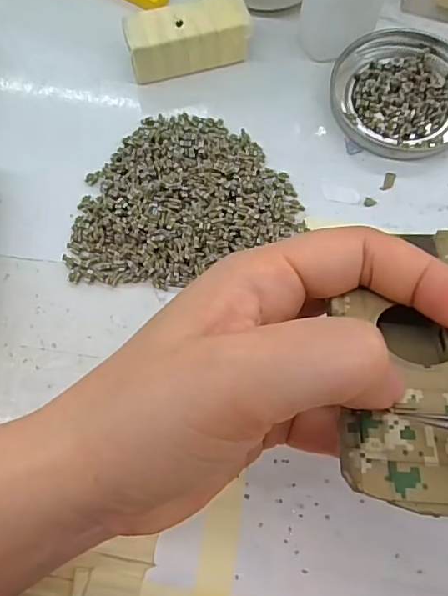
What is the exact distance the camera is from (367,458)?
0.417ft

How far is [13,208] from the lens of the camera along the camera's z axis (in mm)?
261

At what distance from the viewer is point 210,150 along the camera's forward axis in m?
0.270

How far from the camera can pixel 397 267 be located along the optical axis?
152 mm

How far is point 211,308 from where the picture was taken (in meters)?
0.136

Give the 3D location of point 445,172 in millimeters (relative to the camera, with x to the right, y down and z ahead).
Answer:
(117, -66, 272)

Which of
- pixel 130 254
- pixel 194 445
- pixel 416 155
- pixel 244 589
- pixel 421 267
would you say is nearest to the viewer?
pixel 194 445

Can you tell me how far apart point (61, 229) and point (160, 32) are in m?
0.116

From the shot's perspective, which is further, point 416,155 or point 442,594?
point 416,155

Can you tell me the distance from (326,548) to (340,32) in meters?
0.260

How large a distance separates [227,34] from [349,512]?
24.7cm

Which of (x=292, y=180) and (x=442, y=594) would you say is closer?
(x=442, y=594)

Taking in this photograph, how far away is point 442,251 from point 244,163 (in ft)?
0.410

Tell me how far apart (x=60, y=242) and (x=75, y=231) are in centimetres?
1.0

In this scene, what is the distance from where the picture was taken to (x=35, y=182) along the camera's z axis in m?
0.266

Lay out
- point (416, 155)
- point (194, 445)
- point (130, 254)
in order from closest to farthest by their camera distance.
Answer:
point (194, 445)
point (130, 254)
point (416, 155)

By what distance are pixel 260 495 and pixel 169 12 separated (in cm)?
25.0

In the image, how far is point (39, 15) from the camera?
11.87 inches

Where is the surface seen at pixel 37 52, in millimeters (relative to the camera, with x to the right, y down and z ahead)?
(-109, -143, 297)

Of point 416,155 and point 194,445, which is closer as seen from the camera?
point 194,445

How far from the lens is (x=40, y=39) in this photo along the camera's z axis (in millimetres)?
298

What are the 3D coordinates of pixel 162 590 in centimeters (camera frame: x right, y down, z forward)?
(-2.5, 12.0, 19.9)

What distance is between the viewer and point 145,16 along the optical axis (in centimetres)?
27.3
